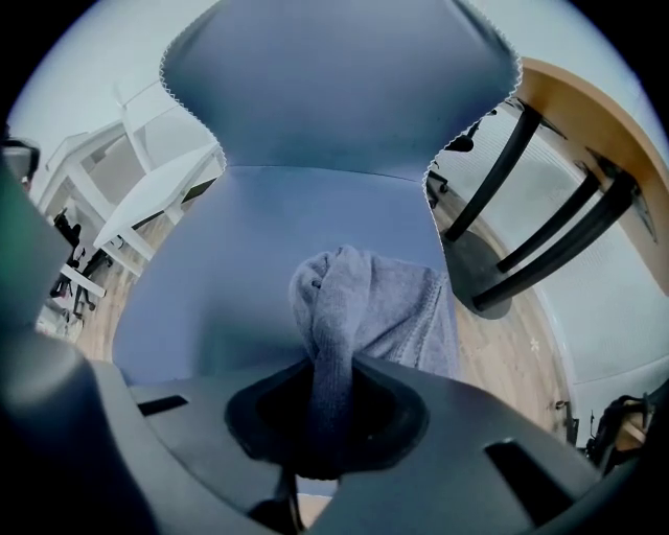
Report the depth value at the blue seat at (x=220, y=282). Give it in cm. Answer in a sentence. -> Looking through the camera, the blue seat at (x=220, y=282) is about 13.6 centimeters away.
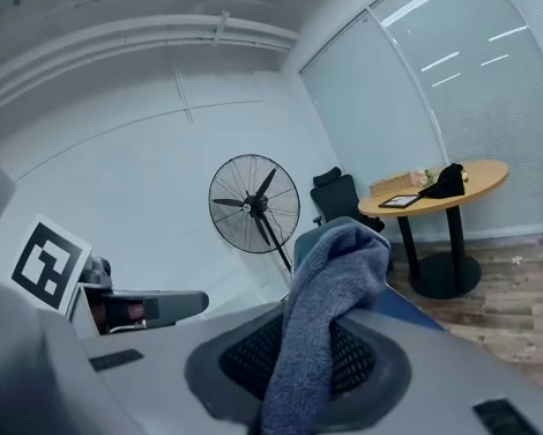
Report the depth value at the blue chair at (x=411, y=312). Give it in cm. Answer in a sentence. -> Looking through the camera, the blue chair at (x=411, y=312) is about 48.1 centimeters away.
